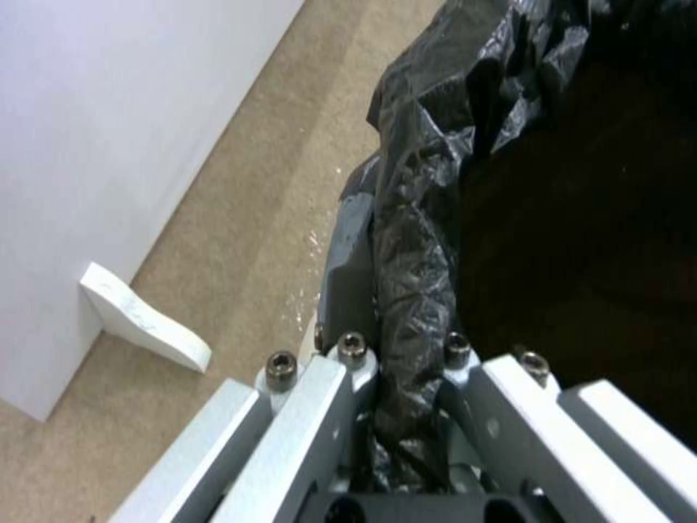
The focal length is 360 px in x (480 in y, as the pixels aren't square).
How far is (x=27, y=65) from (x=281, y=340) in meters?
0.36

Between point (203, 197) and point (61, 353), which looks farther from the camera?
point (203, 197)

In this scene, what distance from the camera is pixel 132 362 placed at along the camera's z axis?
0.47 metres

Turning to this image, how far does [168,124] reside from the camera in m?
0.48

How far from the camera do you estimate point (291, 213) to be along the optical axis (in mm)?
621

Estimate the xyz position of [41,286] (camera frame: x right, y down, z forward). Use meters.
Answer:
(-0.304, 0.019, 0.352)

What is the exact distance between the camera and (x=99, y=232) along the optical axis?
410mm

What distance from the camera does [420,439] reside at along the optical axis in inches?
3.46

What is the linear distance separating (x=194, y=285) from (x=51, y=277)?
188mm

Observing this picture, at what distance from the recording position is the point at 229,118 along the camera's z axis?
2.165 ft

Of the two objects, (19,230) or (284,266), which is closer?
(19,230)

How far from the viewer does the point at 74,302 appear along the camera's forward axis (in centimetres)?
40.2

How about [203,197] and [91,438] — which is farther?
[203,197]

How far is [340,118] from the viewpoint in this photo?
746mm

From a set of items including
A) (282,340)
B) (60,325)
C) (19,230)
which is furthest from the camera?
(282,340)

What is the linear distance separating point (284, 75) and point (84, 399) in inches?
22.19

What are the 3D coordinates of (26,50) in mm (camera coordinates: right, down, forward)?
(-250, -124, 277)

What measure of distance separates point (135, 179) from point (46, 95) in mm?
148

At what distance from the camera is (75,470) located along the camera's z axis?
0.41 m

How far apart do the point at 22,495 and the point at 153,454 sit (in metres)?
0.13

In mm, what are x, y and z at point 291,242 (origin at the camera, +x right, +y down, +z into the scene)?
(-93, -23, 598)

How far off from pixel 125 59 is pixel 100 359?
28.7cm

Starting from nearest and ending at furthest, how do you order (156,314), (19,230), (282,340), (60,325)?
(19,230) → (60,325) → (156,314) → (282,340)
